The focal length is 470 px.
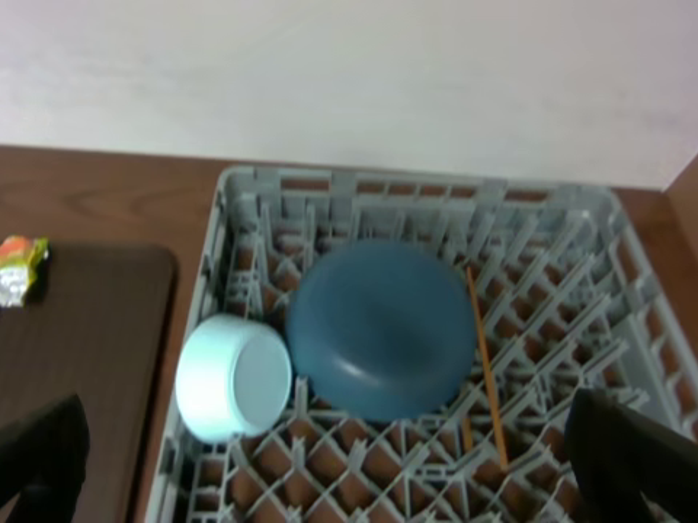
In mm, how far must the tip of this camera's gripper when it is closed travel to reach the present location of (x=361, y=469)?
410

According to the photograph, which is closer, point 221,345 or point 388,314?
point 221,345

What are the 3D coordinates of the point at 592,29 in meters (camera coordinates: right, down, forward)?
(0.280, -0.267, 0.551)

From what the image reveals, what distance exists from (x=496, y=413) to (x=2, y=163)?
760 millimetres

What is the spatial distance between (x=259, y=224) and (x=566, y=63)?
42.9cm

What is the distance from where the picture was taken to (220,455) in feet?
1.506

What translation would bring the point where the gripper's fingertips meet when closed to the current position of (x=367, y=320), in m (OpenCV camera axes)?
(0.021, 0.022, 0.358)

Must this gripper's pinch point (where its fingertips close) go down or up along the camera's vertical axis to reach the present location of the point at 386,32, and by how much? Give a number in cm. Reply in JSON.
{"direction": "up", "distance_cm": 30.4}

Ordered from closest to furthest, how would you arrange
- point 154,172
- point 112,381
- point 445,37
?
point 112,381 < point 445,37 < point 154,172

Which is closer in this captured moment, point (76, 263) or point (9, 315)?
point (9, 315)

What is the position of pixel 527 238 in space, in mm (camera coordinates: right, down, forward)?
(219, -28, 593)

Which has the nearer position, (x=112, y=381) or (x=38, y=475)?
(x=38, y=475)

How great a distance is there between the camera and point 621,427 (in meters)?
0.079

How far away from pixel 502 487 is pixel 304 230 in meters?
0.369

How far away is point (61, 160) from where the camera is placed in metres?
0.688

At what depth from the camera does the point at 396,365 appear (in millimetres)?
436

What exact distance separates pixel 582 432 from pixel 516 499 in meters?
0.442

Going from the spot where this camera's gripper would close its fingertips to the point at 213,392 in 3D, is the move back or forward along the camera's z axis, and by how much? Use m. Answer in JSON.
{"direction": "forward", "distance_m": 0.299}

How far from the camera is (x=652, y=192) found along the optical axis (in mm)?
742

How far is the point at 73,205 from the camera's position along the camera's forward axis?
0.639 meters

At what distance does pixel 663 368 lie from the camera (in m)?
0.499

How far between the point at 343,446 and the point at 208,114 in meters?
0.469

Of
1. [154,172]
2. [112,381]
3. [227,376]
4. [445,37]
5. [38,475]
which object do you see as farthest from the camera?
[154,172]

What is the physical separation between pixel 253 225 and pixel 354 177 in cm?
15.1

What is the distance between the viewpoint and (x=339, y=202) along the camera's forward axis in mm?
610

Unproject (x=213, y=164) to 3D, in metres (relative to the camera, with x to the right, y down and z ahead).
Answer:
(-0.207, -0.147, 0.707)

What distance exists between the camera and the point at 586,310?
1.757 ft
